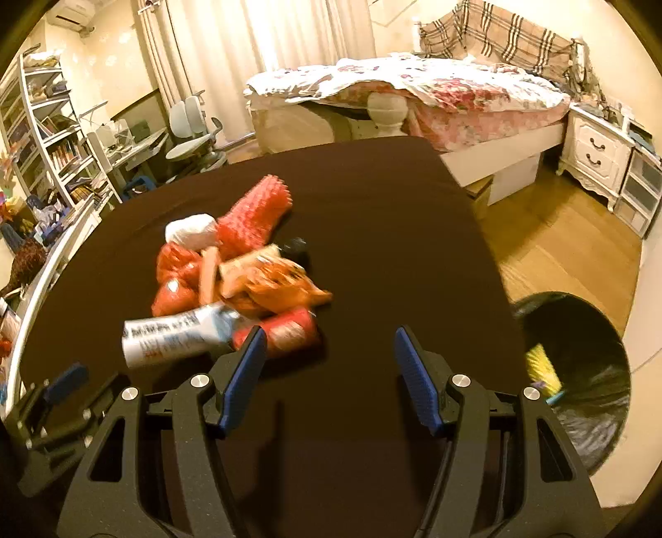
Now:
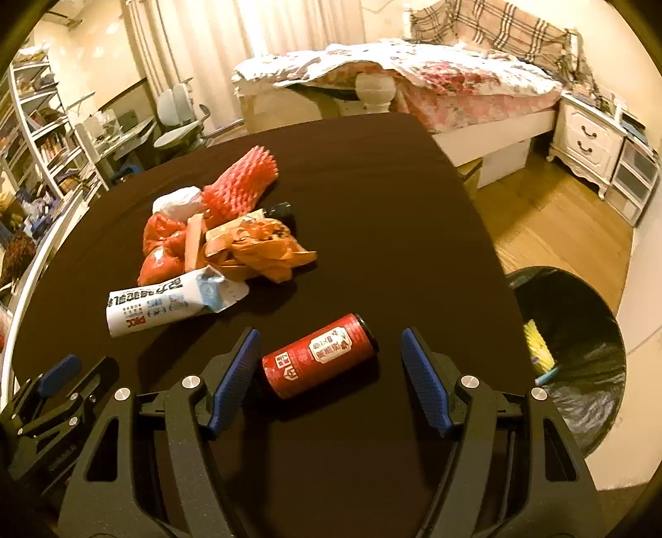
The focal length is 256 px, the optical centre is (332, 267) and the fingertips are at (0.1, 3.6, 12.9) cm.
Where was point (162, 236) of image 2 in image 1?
[176, 267]
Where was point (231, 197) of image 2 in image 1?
[245, 230]
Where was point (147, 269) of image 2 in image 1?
[162, 300]
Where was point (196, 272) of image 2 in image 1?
[211, 307]
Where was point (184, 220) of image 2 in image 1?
[197, 250]
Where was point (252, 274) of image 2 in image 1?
[268, 313]
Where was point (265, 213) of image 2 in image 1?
[279, 250]
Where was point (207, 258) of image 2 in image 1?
[223, 297]
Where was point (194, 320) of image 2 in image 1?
[210, 354]
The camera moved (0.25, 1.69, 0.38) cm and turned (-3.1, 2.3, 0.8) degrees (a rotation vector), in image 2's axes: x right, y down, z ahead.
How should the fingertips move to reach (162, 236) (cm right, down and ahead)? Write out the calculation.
In image 1: (176, 267)
Lens distortion: too large to triangulate
Estimated depth ≈ 17.3 cm
Right of the camera ≈ -13.8 cm
Down from the camera ≈ -2.5 cm
Offset = (right, down, depth) − fingertips = (-13.8, -2.5, 17.3) − (0.1, 3.6, 12.9) = (-13.9, -6.1, 4.4) cm
Between the fingers? no
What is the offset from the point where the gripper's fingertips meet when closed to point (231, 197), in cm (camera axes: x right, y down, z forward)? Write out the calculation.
In image 1: (245, 230)
Lens distortion: too large to triangulate
Estimated depth ≈ 19.0 cm
Right of the camera ≈ -8.1 cm
Down from the camera ≈ -5.6 cm
Offset = (right, down, depth) − fingertips = (-8.1, -5.6, 19.0) − (0.1, 3.6, 12.9) = (-8.2, -9.2, 6.1) cm
Between the fingers? no
